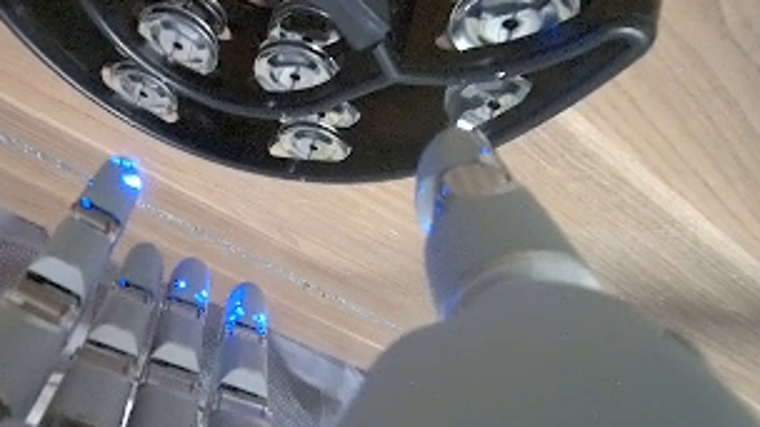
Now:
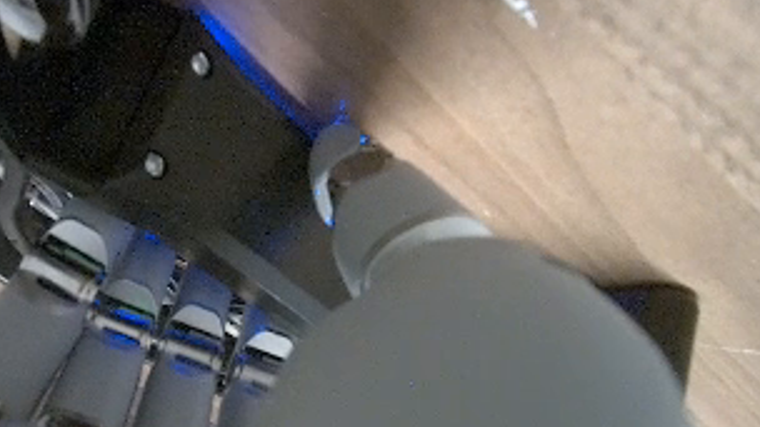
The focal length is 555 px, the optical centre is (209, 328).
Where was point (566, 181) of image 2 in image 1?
out of view
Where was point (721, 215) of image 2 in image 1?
out of view
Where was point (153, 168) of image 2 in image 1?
out of view
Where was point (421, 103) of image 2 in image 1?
out of view
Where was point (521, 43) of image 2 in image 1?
out of view
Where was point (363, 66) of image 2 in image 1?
out of view
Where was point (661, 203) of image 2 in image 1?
out of view
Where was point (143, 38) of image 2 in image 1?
out of view
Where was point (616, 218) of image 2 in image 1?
out of view
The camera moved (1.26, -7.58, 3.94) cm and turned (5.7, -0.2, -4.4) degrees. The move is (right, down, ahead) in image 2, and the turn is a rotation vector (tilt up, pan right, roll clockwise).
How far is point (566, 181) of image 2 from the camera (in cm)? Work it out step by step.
In image 1: out of view, so can't triangulate
Depth by eye: about 12.4 cm
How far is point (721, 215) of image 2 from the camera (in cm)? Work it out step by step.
In image 1: out of view, so can't triangulate
Depth by eye: about 11.5 cm
